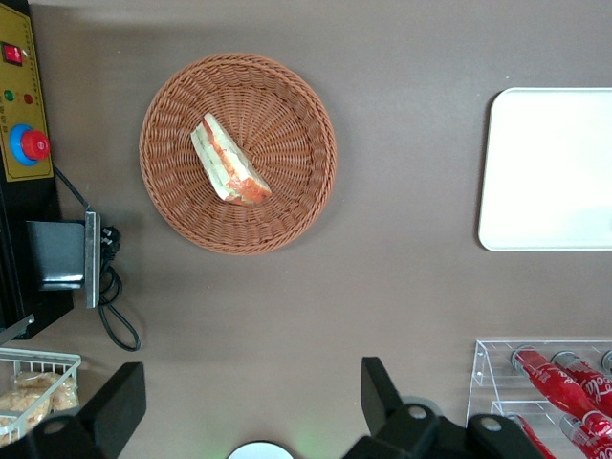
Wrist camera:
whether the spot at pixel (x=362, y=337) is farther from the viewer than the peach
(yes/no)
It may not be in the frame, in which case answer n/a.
n/a
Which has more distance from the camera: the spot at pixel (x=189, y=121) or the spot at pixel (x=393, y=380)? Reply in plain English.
I think the spot at pixel (x=393, y=380).
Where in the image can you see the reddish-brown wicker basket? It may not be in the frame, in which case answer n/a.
(x=287, y=125)
